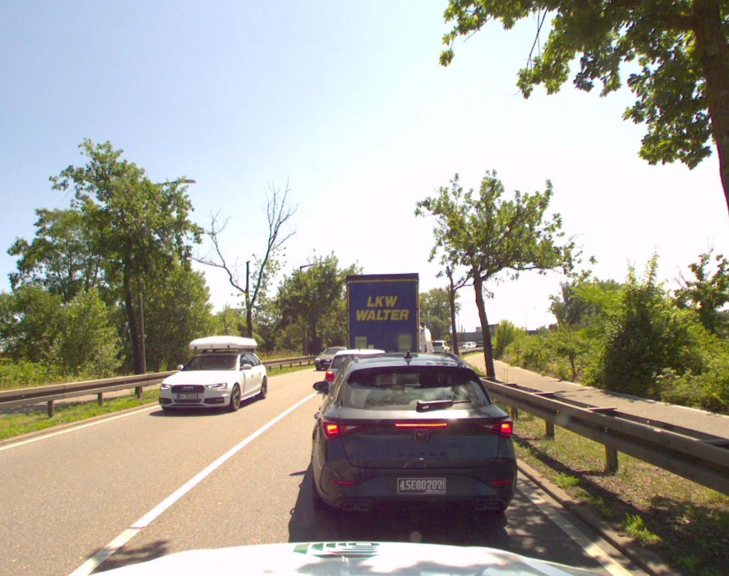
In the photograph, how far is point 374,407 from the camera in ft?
13.2

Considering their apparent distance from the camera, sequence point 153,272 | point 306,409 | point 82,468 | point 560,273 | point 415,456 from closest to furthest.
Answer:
point 415,456, point 82,468, point 306,409, point 560,273, point 153,272

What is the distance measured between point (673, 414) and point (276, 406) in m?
8.47

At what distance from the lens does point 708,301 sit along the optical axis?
17.8 m

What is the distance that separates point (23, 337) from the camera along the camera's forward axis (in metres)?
31.8

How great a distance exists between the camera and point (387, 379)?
4.42 m

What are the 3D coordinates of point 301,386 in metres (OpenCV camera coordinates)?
(-2.42, 3.66, 19.46)

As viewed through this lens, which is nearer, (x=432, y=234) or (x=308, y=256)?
(x=432, y=234)

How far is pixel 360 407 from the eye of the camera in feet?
13.3

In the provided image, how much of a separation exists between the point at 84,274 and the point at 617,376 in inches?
1582

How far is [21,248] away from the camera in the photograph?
38716 mm

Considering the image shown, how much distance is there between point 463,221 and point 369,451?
11673 millimetres

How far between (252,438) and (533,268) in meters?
10.7

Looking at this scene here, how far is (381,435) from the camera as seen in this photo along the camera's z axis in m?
3.96

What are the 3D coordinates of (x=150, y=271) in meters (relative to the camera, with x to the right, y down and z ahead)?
(-6.93, -0.53, 16.70)

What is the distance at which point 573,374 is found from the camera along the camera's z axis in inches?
687

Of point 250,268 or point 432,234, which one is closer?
point 432,234

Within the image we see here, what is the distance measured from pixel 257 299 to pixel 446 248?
14.2 m

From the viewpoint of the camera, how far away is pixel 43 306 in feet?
95.3

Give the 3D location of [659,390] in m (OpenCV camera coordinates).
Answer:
(6.31, 2.22, 11.76)

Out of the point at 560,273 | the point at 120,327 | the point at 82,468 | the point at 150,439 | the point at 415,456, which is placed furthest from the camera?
the point at 120,327

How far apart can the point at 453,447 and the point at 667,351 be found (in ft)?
37.3

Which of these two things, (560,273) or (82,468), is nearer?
(82,468)
